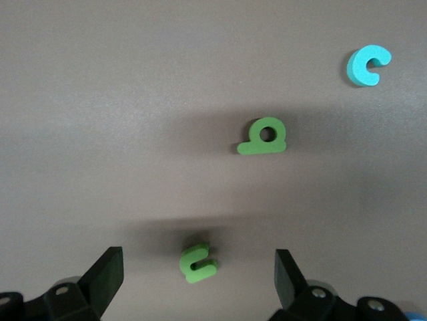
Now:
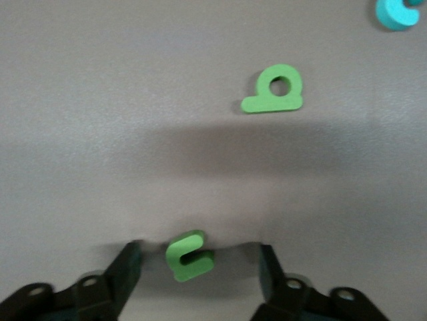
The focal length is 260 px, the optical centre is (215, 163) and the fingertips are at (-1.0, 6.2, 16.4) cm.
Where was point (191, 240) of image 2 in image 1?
[199, 252]
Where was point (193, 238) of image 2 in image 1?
[200, 250]
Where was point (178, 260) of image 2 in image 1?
[189, 267]
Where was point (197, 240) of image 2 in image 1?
[204, 252]
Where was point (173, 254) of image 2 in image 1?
[185, 262]
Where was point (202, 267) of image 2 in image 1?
[208, 272]
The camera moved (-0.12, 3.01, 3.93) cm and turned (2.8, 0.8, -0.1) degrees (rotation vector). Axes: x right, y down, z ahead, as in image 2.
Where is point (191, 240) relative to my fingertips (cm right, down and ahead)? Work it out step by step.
Match in image 1: (199, 252)
Lens distortion: small
With the camera's turn undone = (199, 252) rotated by (-2.8, -0.8, 0.1) degrees = (195, 267)
Disparity in y = 267 − 240 = 27 px
Pixels from centre = 267 − 163 = 104 px
Depth = (focal length × move down − pixels from centre × move ahead) / disparity = (260 × 3.01 − 104 × 3.93) / 27 = (782.6 − 408.72) / 27 = 373.88 / 27 = 13.8 cm
Right of the camera = (x − centre x) × depth / focal length = (191 − 215) × 13.8 / 260 = -1.3 cm
Down from the camera = (y − centre y) × depth / focal length = (240 − 163) × 13.8 / 260 = 4.1 cm
Offset = (right, down, depth) − fingertips = (-1.3, 4.1, 13.8) − (-1.0, 6.2, 16.4) = (-0.3, -2.1, -2.6) cm
Is that point where the fingertips would close? no
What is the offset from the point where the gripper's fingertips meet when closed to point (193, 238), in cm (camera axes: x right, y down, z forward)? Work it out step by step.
Match in image 1: (200, 250)
Lens distortion: small
With the camera's turn undone = (200, 250) rotated by (-2.8, -0.8, 0.1) degrees = (196, 264)
Disparity in y = 264 − 238 = 26 px
Pixels from centre = 264 − 163 = 101 px
Depth = (focal length × move down − pixels from centre × move ahead) / disparity = (260 × 3.01 − 101 × 3.93) / 26 = (782.6 − 396.93) / 26 = 385.67 / 26 = 14.8 cm
Right of the camera = (x − centre x) × depth / focal length = (193 − 215) × 14.8 / 260 = -1.3 cm
Down from the camera = (y − centre y) × depth / focal length = (238 − 163) × 14.8 / 260 = 4.3 cm
Offset = (right, down, depth) − fingertips = (-1.3, 4.3, 14.8) − (-1.0, 6.2, 16.4) = (-0.3, -1.9, -1.6) cm
Is that point where the fingertips would close? no
